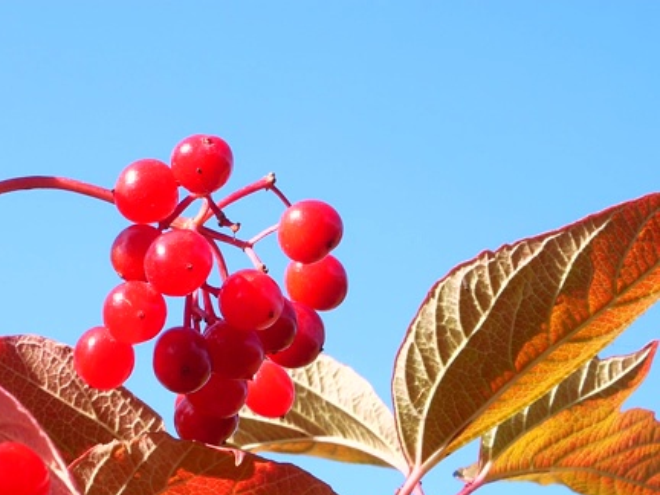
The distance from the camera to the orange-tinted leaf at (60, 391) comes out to 28.7 cm.
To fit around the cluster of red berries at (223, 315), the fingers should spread 4.1 cm.
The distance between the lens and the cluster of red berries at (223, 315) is 27.3 cm.
